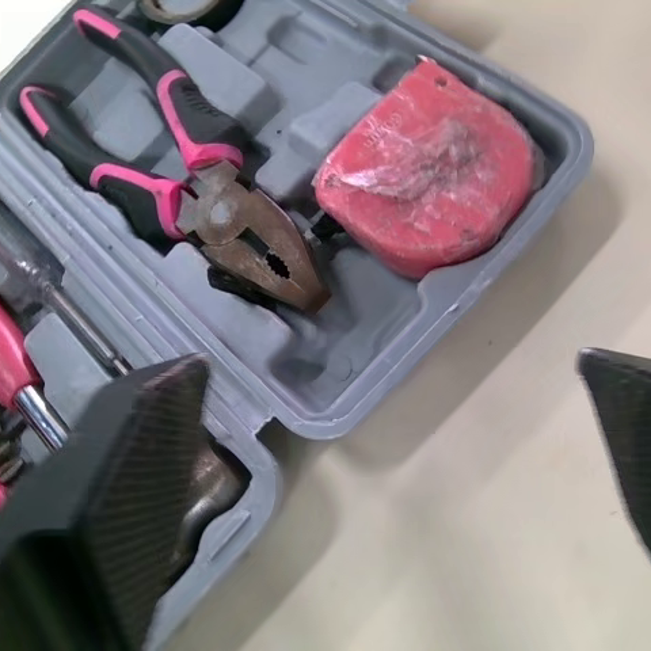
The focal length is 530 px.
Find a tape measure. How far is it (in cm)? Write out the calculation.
Position in the image: (426, 175)
Opposite edges: (366, 248), (496, 103)
Apparent size = sqrt((496 - 366)^2 + (248 - 103)^2) = 195 px
Real size ≈ 5.4 cm
Depth = focal length * real size / apparent size = 530 * 5.4 / 195 = 14.7 cm
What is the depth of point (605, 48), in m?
0.158
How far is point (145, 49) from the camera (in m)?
0.188
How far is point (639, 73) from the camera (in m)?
0.153
